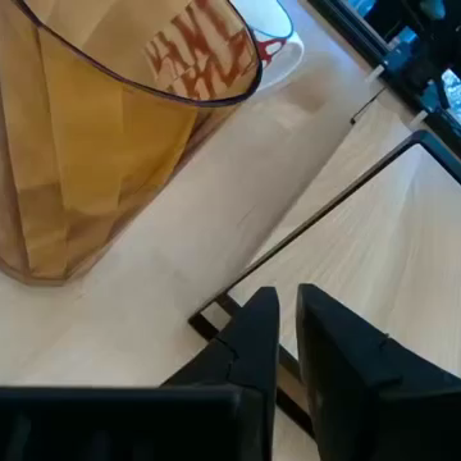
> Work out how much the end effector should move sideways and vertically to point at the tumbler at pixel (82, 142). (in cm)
6.0 to the left; 3.8 up
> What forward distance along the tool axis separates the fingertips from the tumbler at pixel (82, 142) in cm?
3.7
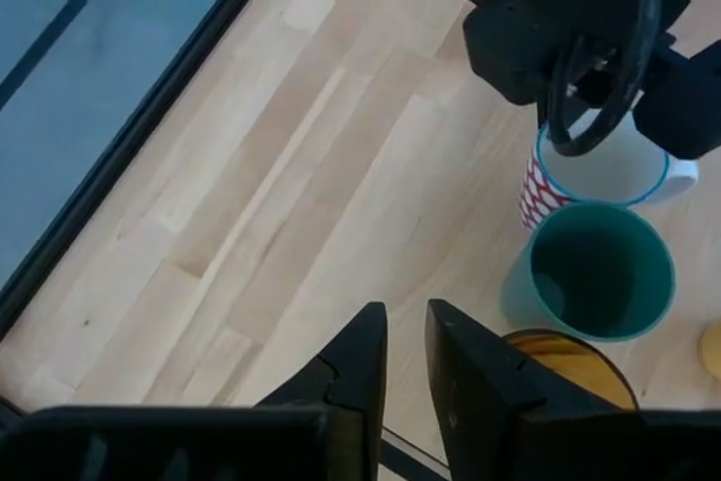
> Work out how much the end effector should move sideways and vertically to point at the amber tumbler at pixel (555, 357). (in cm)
10.2 to the right; 8.6 down
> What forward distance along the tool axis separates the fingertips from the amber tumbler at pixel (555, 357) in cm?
11.6
